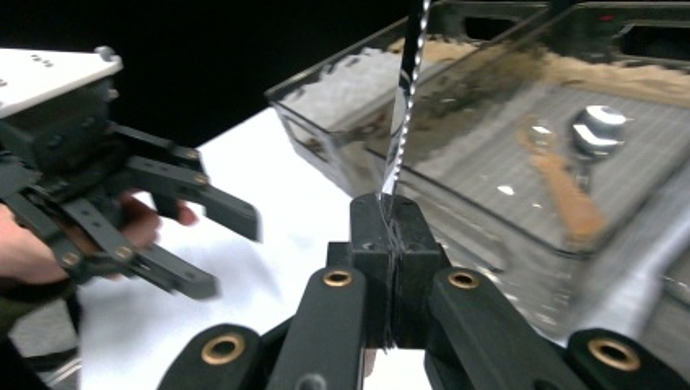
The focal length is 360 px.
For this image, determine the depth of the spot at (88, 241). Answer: 0.184 meters
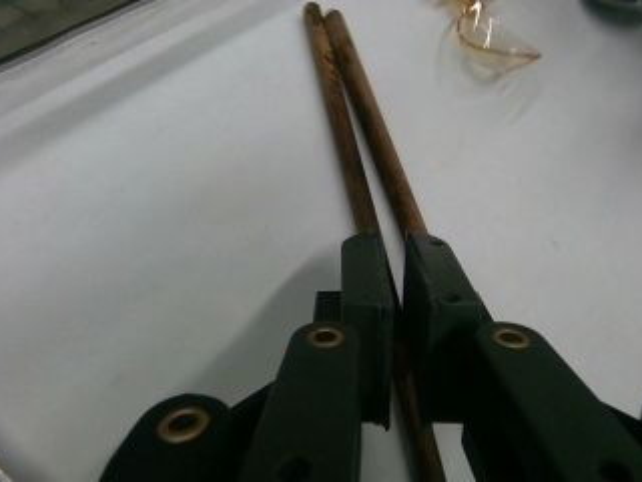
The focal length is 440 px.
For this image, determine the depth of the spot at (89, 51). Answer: 0.137 meters
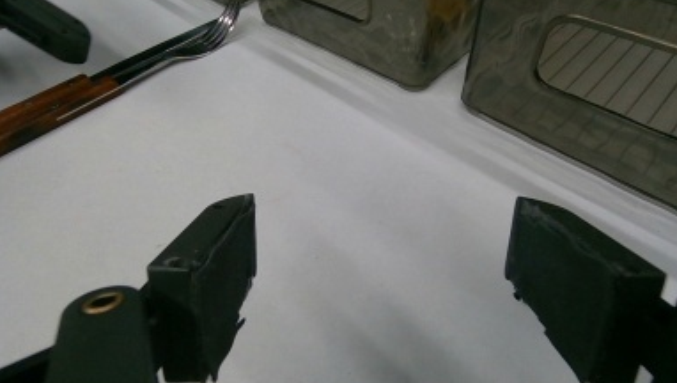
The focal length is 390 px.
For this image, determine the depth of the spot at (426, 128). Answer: 0.199 meters
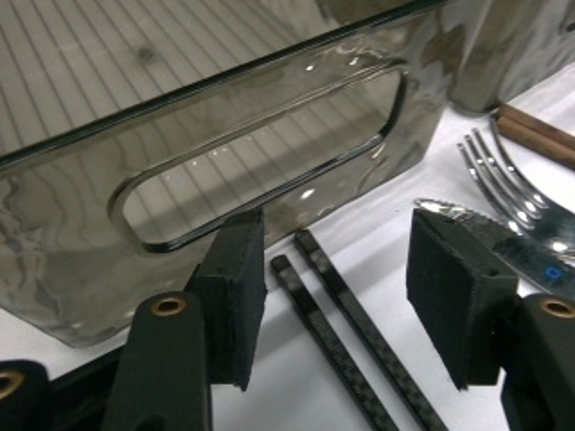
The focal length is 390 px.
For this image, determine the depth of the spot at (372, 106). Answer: 0.111 meters
